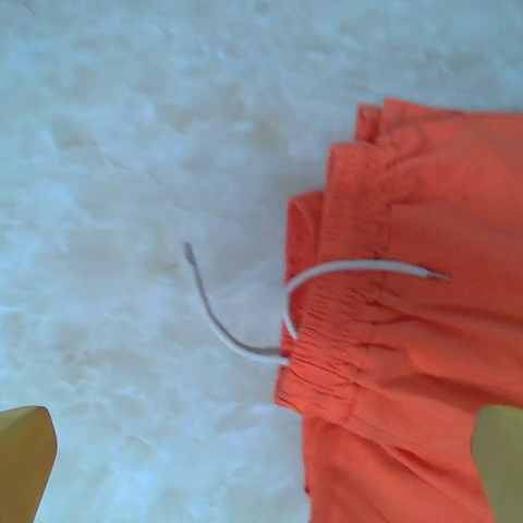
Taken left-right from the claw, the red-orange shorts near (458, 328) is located 111 millimetres right.
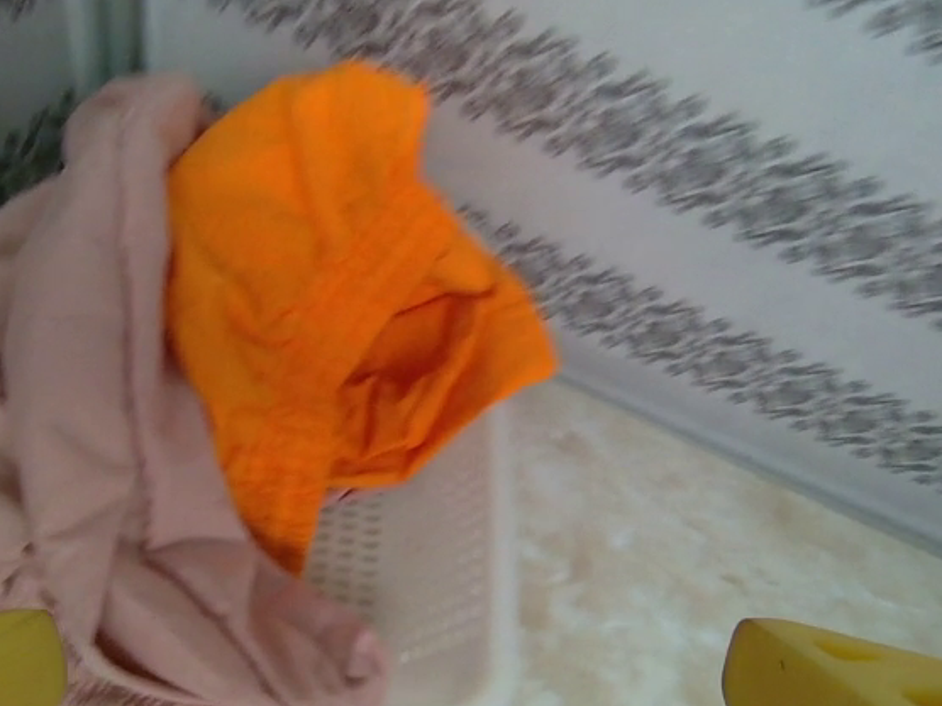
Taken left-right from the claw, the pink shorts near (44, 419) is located 130 millimetres left.
